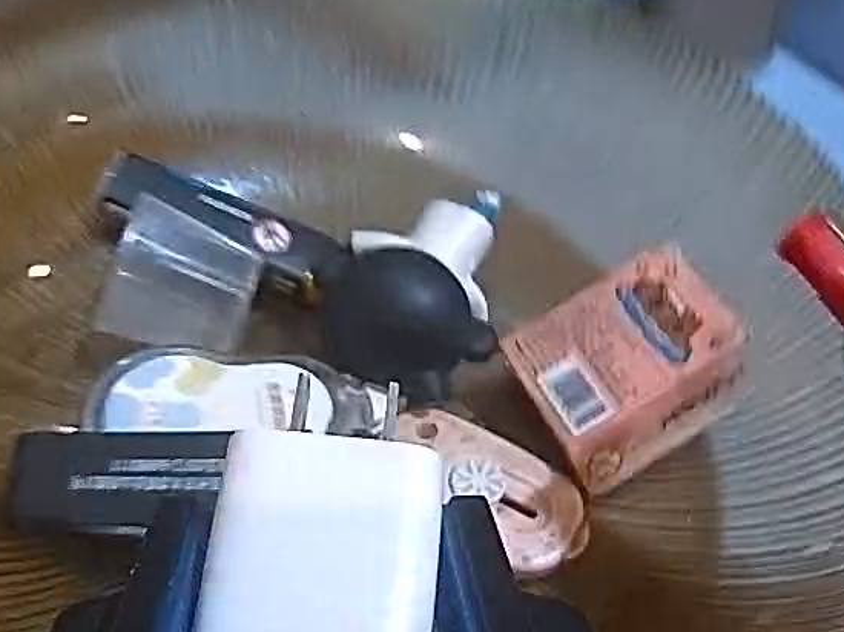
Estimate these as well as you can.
[request] If this photo were converted to a disparity image with closer points shown lighter, which would be lighter, the black bar located at (97, 479) or the white charger block located at (319, 563)?
(1) the black bar
(2) the white charger block
[reply] (2) the white charger block
[request] In a vertically flipped version of this photo, is the black bar located at (97, 479) on the right or left?
(1) right
(2) left
[reply] (2) left
[request] To reach the black rubber bulb located at (419, 310) starting at the black bar located at (97, 479), which would be the wrong way to move in the image, left or right?
(1) right
(2) left
[reply] (2) left
